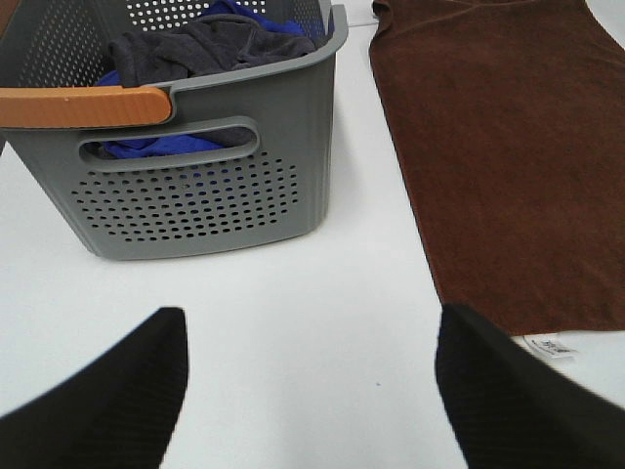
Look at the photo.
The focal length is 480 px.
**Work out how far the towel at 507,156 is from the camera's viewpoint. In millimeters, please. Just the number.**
513

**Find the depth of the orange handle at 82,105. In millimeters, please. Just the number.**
285

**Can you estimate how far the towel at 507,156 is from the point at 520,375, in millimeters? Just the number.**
470

